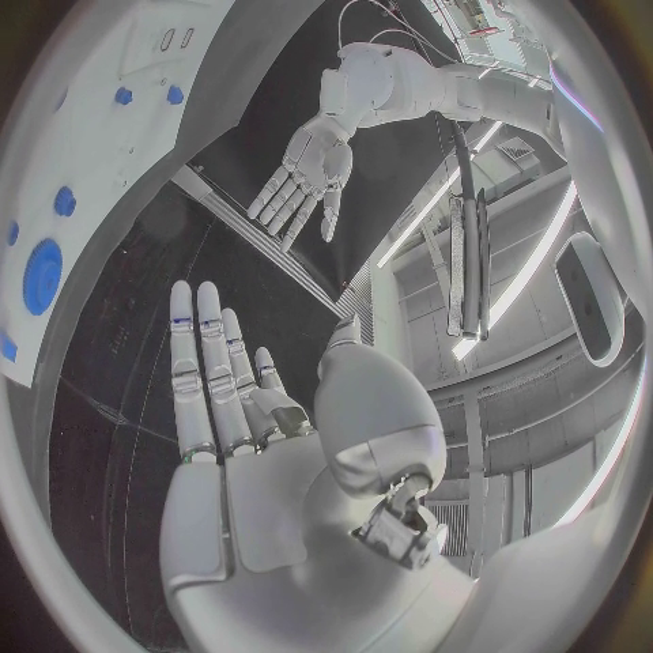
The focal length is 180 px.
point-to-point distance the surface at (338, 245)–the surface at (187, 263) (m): 0.89
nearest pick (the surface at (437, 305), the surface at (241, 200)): surface at (241, 200)
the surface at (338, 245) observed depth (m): 1.17
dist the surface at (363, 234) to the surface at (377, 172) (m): 0.35
